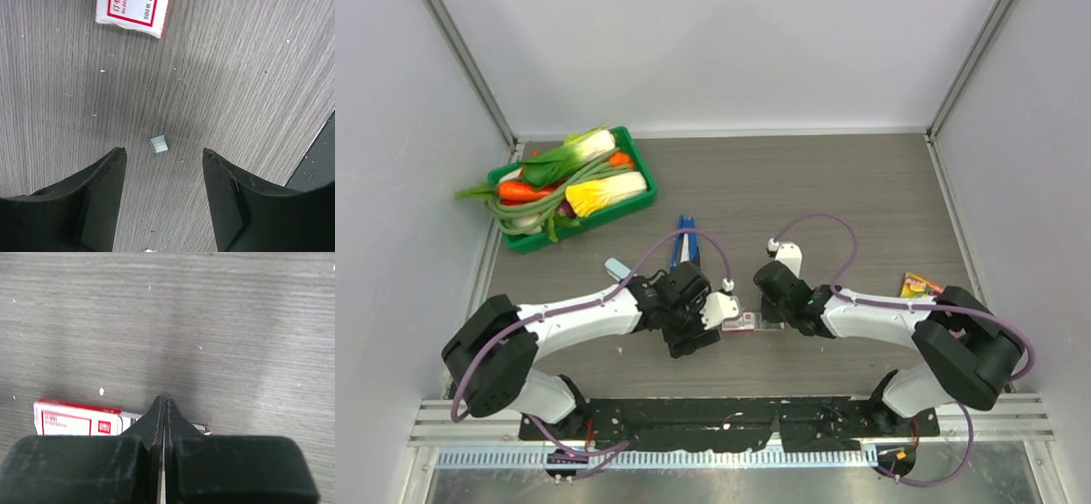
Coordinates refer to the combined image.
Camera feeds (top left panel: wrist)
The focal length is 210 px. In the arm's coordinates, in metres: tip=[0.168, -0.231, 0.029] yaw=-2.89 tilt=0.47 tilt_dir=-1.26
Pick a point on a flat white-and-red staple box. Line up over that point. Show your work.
Flat white-and-red staple box: pixel (133, 16)
Spot straight below the gripper: (163, 141)
Gap right in the picture: about -0.018 m
Gap up in the picture: about 0.087 m
Picture right, in the arm's axes = (cos(yaw), sin(yaw)) = (cos(-2.89), sin(-2.89)) = (-0.969, -0.249)
Picture up, in the arm's axes = (-sin(yaw), cos(yaw)) = (0.249, -0.969)
Move = gap right * picture right + gap up * picture up = -0.018 * (-0.969, -0.249) + 0.087 * (0.249, -0.969) = (0.039, -0.080) m
Target = tip + move = (0.168, -0.231) + (0.039, -0.080) = (0.207, -0.311) m
Distance to move = sqrt(0.039^2 + (-0.080)^2) = 0.089 m
Lined up before moving (within 0.02 m)? 0.089 >= 0.02, so no
